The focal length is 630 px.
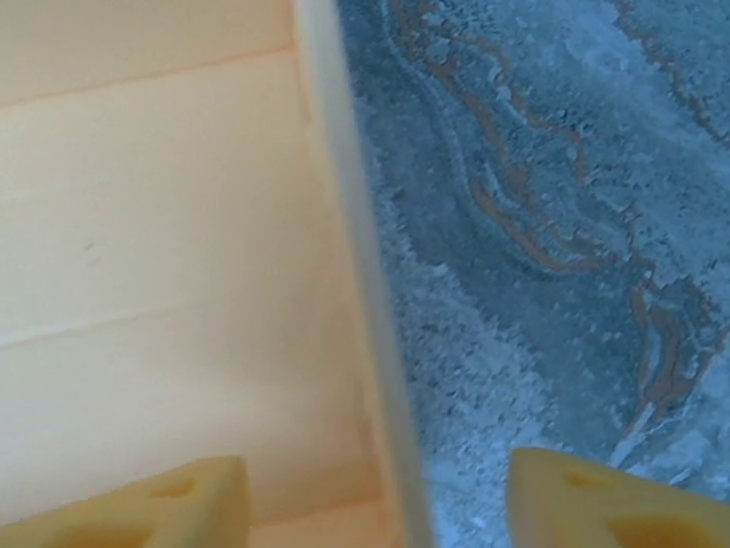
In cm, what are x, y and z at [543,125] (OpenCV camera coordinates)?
(4.0, -3.3, 13.8)

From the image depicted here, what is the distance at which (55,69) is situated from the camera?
0.129 m

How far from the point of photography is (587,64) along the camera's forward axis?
0.137 m

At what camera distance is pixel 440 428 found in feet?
0.466

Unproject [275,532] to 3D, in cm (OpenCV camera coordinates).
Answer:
(-2.0, 5.7, 14.1)

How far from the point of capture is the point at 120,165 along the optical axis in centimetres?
13.2

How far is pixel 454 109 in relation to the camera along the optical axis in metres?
0.136

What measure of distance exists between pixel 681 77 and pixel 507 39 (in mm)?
42

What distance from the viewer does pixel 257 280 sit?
136 millimetres

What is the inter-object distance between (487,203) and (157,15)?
0.082m

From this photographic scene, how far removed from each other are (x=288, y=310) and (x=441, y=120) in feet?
0.176

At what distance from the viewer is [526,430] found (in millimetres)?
143

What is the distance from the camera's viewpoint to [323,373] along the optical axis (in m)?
0.139

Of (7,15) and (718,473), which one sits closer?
(7,15)

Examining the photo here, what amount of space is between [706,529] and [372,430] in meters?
0.081

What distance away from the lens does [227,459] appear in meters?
0.089

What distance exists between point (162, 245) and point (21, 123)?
1.52 inches

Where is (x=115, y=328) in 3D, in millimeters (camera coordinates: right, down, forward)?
(-53, 11, 134)
